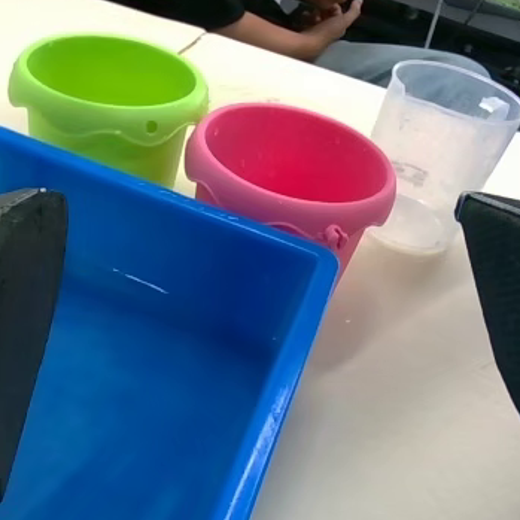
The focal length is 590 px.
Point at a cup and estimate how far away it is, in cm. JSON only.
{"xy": [444, 142], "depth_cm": 39.7}
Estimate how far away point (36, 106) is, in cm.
32.7
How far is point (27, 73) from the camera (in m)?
0.331
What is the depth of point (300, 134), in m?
0.377
